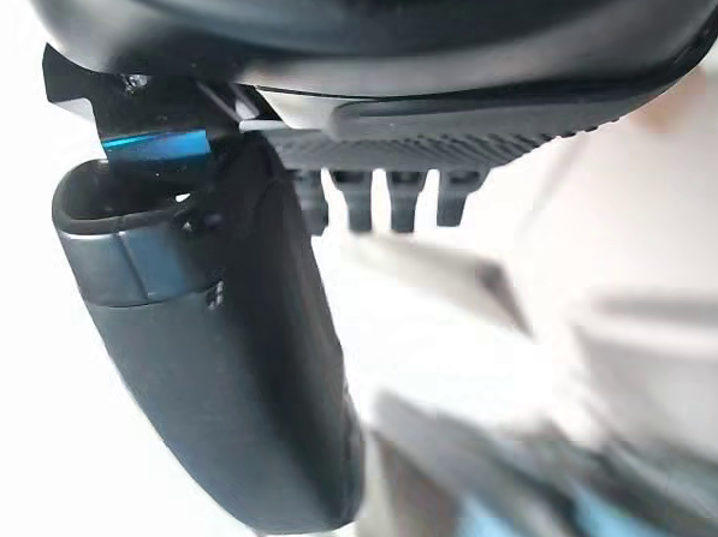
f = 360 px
1. Which is closer to where the photo was taken from, the surface at (467, 125) or the surface at (165, 192)?
the surface at (165, 192)
2. Which is closer to where the photo was taken from, the surface at (77, 19) or the surface at (235, 434)?
the surface at (77, 19)
3. Which is closer to where the photo was taken from, the surface at (319, 322) or the surface at (239, 339)?
the surface at (239, 339)
4. How far into the scene is the surface at (191, 404), counting from the camera?
2.4 inches
